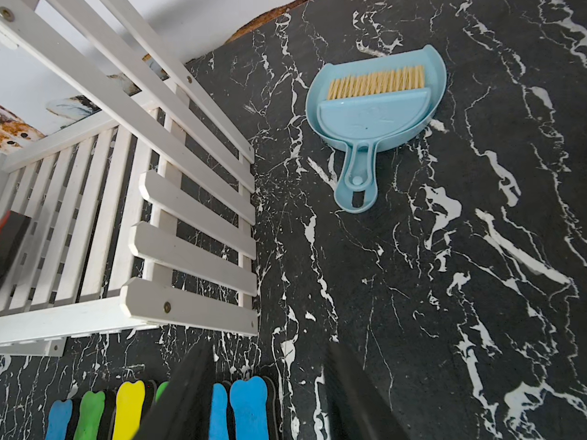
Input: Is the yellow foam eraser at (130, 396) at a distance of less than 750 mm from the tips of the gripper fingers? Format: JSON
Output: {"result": true}
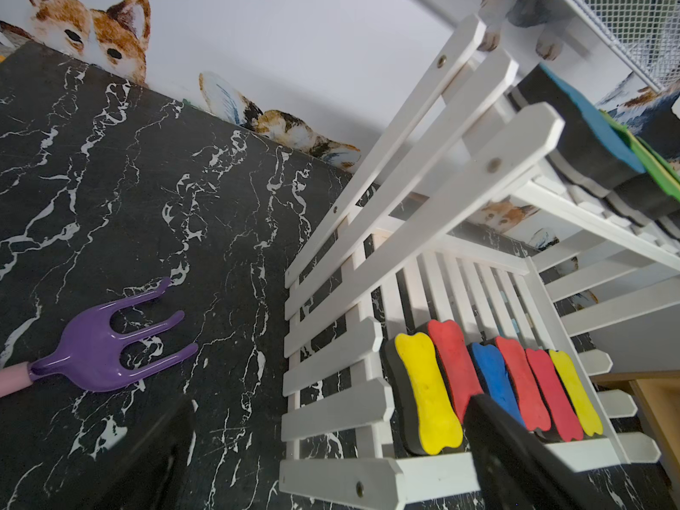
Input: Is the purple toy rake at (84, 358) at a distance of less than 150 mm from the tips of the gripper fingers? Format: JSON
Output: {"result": false}
